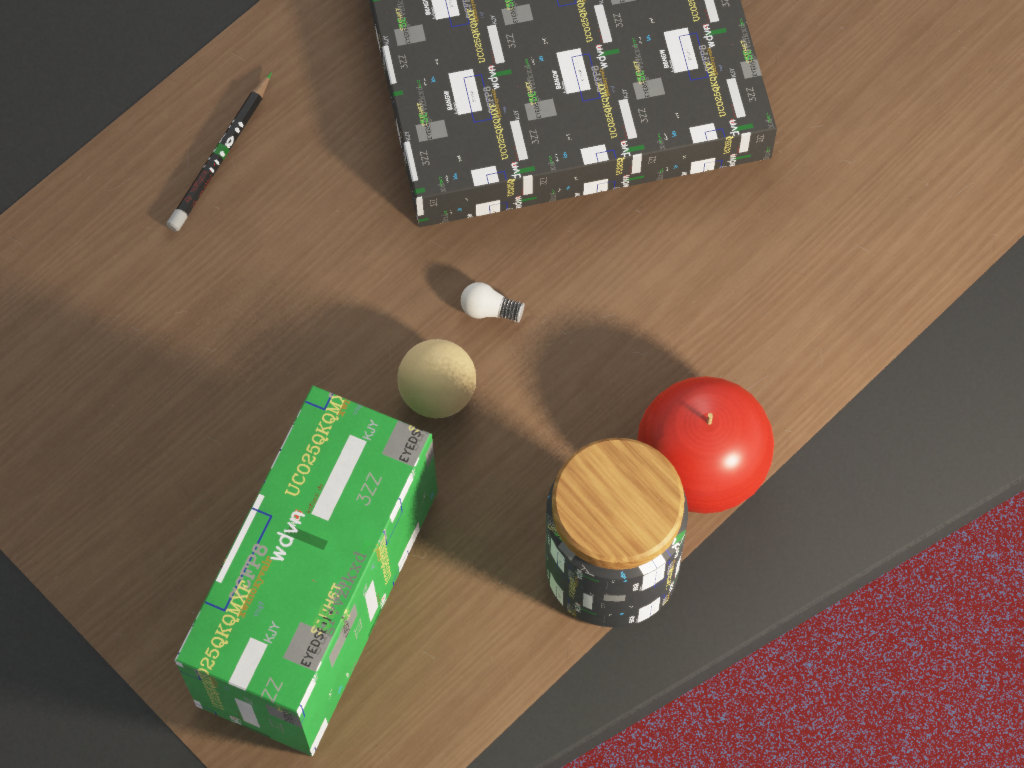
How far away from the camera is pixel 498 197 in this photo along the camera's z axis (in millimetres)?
1443

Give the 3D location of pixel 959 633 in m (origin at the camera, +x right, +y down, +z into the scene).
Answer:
(0.398, 0.222, 2.297)

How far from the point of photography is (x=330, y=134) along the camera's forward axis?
1.480 m

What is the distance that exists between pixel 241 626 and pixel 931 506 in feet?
1.254

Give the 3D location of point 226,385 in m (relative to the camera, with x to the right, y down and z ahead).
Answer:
(-0.157, 0.001, 1.423)

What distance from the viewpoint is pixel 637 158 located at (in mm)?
1435

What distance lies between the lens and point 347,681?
135.8 centimetres

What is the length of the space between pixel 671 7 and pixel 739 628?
358 mm

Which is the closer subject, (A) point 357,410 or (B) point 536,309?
(A) point 357,410

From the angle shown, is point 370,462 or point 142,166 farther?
point 142,166

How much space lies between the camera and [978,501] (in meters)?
1.395

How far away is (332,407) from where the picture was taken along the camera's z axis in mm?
1321

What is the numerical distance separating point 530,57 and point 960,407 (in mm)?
309

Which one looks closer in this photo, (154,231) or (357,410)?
(357,410)

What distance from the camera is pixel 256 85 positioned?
1.492 meters

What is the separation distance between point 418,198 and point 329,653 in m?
0.279

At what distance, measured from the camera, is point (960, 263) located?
4.746 ft
